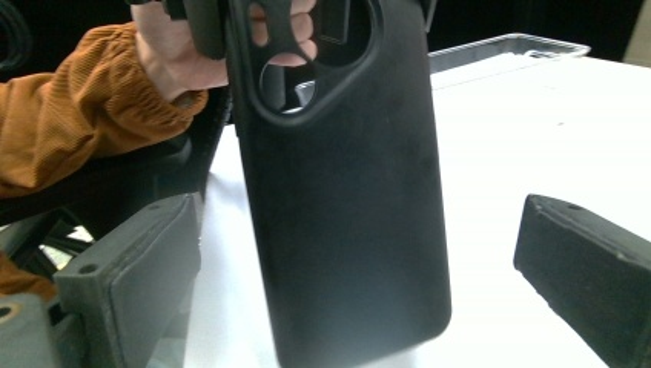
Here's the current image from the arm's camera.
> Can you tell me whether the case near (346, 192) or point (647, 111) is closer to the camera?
The case near (346, 192)
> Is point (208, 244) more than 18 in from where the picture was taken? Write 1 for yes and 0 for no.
0
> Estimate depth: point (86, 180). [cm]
36.3 cm
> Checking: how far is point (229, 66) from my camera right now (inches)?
4.0 in
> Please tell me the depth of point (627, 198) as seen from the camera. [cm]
23.3 cm
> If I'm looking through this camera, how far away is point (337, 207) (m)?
0.119 m
